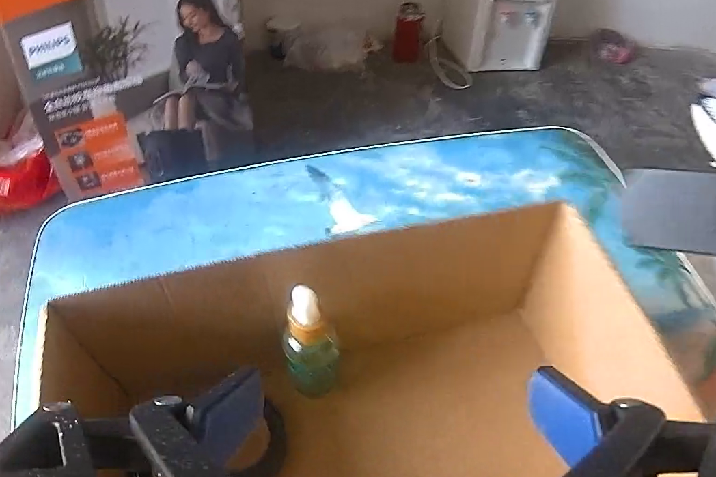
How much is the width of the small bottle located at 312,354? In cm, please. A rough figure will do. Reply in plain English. Around 3 centimetres, I'd say.
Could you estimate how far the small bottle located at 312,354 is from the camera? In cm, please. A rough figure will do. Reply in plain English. I'd estimate 29 centimetres.
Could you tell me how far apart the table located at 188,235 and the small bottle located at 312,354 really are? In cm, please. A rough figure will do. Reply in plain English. It comes to 20 centimetres.
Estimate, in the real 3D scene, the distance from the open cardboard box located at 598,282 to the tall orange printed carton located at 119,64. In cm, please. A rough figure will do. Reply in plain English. I'd say 89 centimetres.
